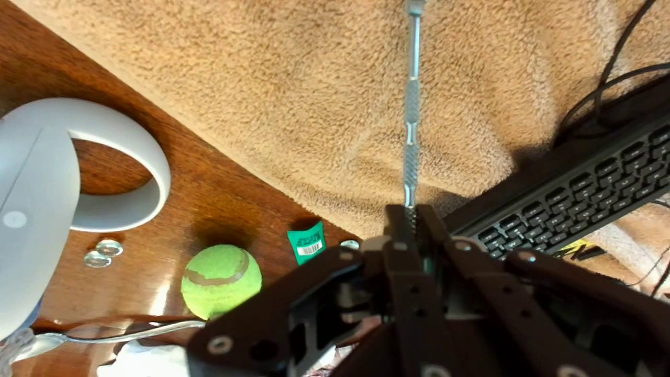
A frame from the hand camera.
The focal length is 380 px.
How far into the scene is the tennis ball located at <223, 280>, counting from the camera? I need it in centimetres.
Around 30.0 centimetres

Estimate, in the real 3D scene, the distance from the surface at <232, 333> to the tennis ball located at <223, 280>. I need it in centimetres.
Around 22.5 centimetres

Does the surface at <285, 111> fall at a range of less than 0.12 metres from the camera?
No

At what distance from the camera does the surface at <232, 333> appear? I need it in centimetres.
Around 8.8 centimetres

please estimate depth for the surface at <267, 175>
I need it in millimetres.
Around 277 millimetres

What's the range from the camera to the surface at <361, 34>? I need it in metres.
Around 0.209 metres

